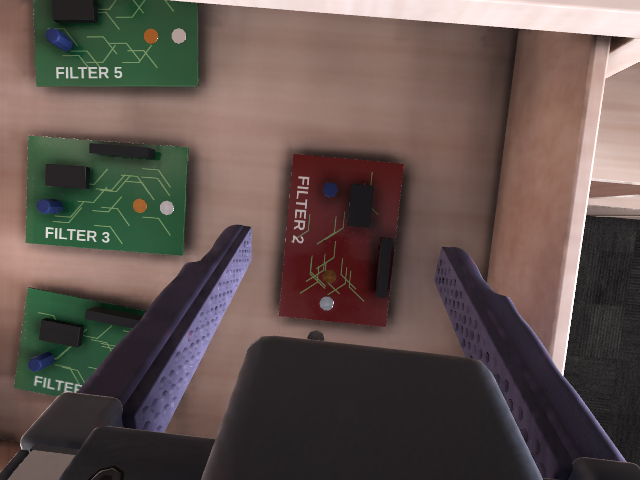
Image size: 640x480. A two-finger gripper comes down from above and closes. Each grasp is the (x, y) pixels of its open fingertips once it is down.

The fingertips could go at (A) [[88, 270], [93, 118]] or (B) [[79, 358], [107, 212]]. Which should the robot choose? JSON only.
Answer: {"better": "A", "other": "finger_hits_object"}

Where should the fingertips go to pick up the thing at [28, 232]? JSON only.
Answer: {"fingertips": [[107, 269], [113, 122]]}

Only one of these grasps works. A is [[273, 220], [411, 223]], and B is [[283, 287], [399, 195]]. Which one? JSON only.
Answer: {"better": "A", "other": "too_narrow"}

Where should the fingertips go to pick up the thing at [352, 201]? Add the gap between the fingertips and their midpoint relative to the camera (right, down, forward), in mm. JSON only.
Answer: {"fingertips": [[267, 233], [413, 248]], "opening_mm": 82, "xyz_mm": [11, 1, 216]}

